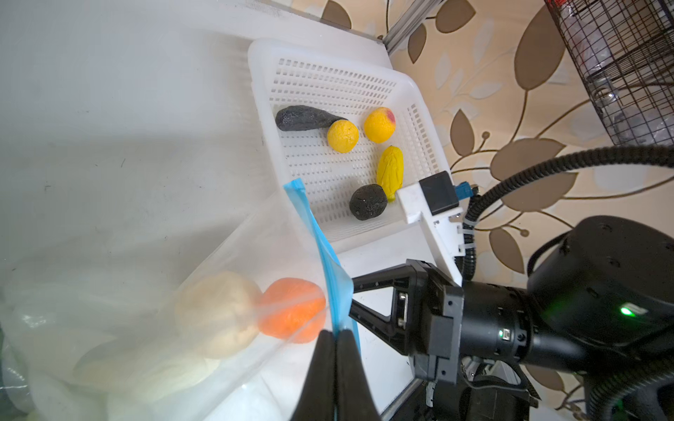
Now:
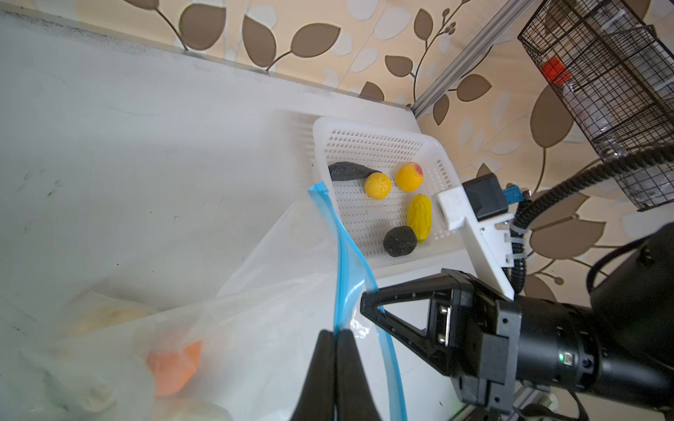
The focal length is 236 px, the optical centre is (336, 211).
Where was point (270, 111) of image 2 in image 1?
[193, 31]
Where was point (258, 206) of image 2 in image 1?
[184, 166]
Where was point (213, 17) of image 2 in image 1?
out of view
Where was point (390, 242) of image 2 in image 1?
[357, 204]
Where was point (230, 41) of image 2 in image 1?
out of view
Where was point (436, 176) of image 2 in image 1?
[409, 125]
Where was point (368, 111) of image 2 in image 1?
[330, 40]
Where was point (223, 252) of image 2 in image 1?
[133, 231]
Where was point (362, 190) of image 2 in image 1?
[324, 142]
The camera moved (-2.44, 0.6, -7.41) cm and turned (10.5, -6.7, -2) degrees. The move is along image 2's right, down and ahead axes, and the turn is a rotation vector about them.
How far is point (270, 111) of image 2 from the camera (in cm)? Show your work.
In image 1: (193, 31)
Lens distortion: small, but non-square pixels can throw off triangulation
Depth ~ 49.3 cm
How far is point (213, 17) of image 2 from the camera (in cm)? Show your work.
In image 1: out of view, so can't triangulate
Depth ~ 44.2 cm
